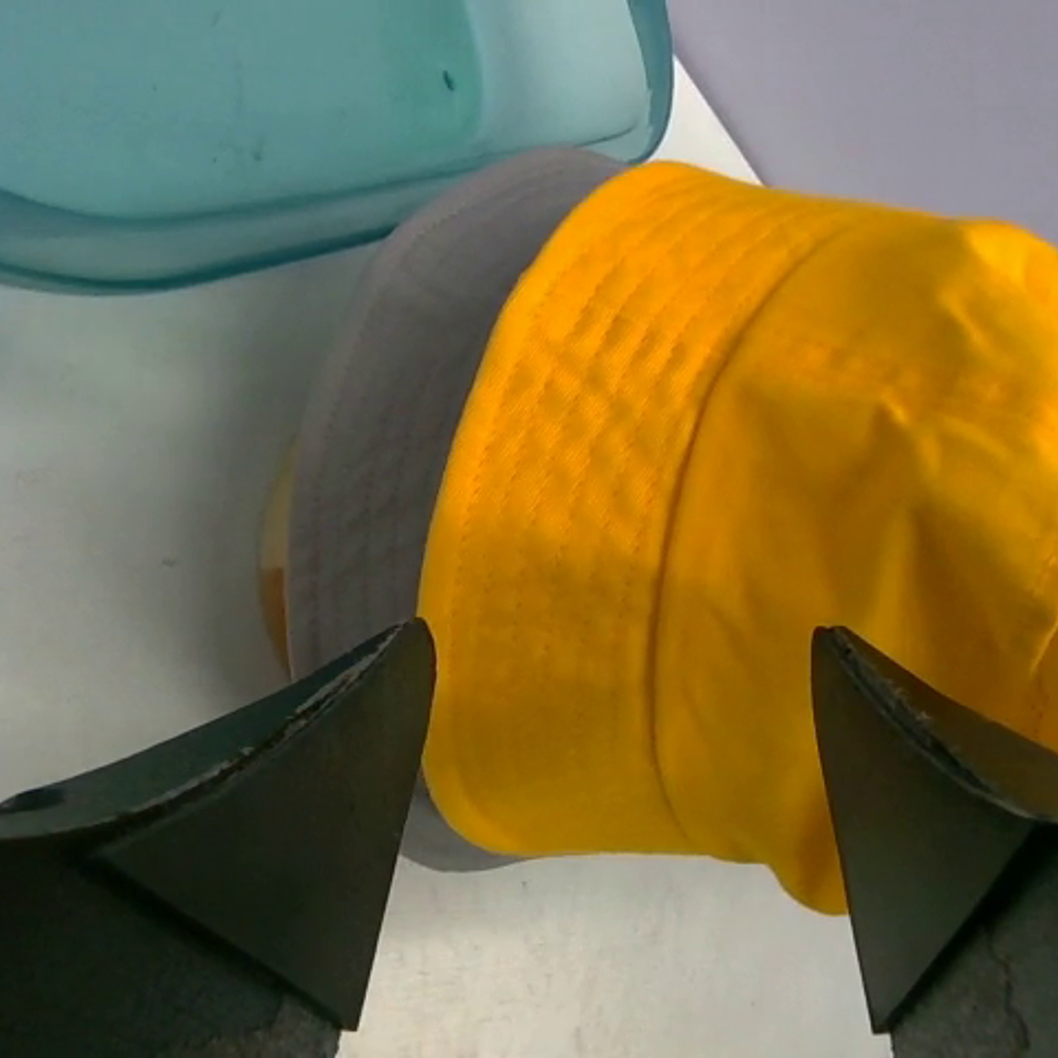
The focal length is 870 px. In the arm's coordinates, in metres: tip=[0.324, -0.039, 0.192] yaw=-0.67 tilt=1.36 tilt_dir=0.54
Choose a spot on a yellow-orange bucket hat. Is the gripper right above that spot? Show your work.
Yellow-orange bucket hat: at (759, 417)
Going straight down, the gripper lands at: (94, 682)
Error right in the picture ~ 0.033 m
Error up in the picture ~ 0.052 m
Picture right, in the arm's axes = (cos(yaw), sin(yaw)) = (cos(-0.67), sin(-0.67)) = (0.784, -0.621)
Picture up, in the arm's axes = (-sin(yaw), cos(yaw)) = (0.621, 0.784)
Move = error right * picture right + error up * picture up = 0.033 * (0.784, -0.621) + 0.052 * (0.621, 0.784) = (0.058, 0.020) m
Target = tip + move = (0.324, -0.039) + (0.058, 0.020) = (0.382, -0.019) m
Distance to move = sqrt(0.058**2 + 0.020**2) = 0.061 m
Lined up (within 0.02 m)? 0.061 >= 0.02, so no
